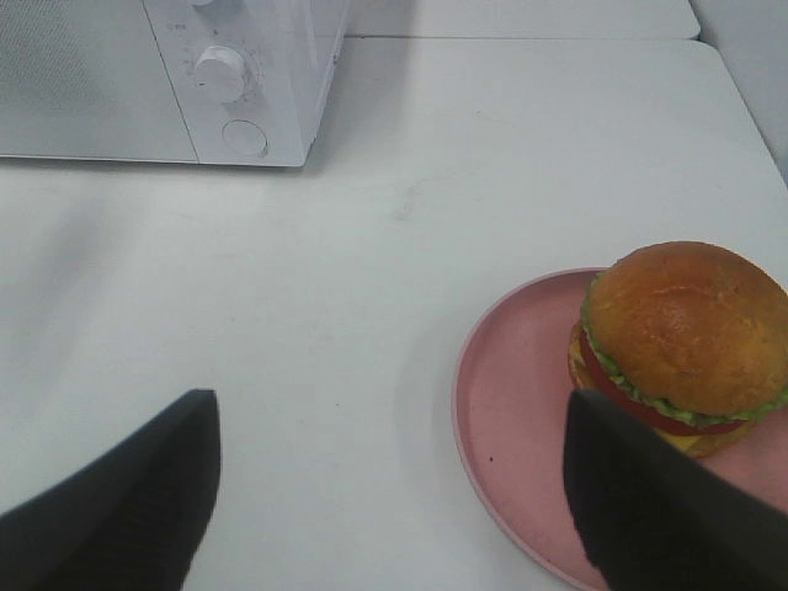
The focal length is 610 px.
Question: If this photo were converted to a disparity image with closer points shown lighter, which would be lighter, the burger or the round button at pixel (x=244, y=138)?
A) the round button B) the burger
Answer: B) the burger

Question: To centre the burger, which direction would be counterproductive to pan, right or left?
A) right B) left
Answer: B) left

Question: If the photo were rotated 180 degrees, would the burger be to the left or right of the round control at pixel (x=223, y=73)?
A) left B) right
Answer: A) left

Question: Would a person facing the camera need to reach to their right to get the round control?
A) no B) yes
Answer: B) yes

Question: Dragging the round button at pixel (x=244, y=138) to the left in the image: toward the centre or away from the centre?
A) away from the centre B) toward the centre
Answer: A) away from the centre

